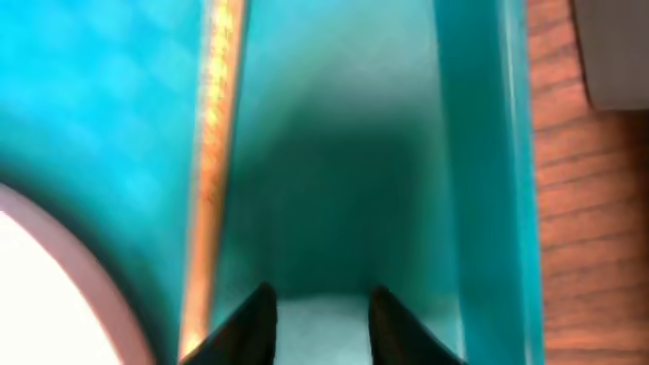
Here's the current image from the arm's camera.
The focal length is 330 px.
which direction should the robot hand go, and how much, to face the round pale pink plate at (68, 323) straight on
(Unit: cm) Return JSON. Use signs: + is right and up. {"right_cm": -8.3, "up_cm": -1.7}
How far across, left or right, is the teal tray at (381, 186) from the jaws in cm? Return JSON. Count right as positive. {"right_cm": 1.8}
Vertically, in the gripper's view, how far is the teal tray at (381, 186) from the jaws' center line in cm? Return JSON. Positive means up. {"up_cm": 2.9}
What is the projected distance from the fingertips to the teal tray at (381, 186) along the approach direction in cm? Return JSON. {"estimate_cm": 1.7}
